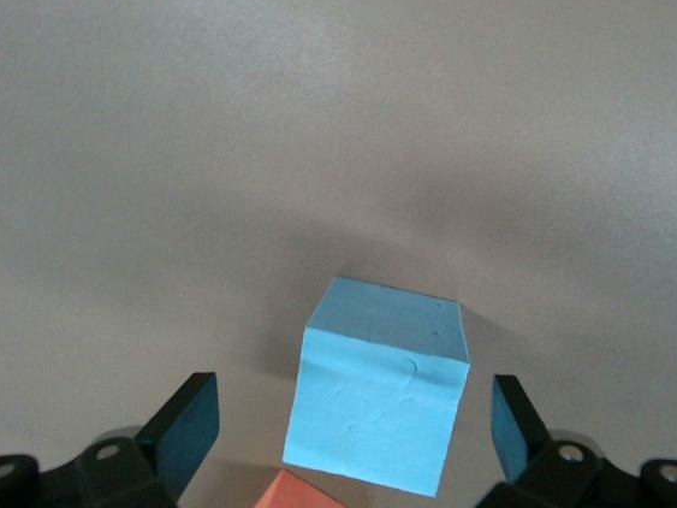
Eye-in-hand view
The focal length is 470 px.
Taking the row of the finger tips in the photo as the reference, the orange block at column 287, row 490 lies below it.
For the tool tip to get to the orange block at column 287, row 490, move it 2 in to the left, 3 in down and 3 in forward.
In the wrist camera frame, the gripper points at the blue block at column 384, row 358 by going up.
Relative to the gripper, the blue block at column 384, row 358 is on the right.
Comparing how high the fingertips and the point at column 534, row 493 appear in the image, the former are higher.
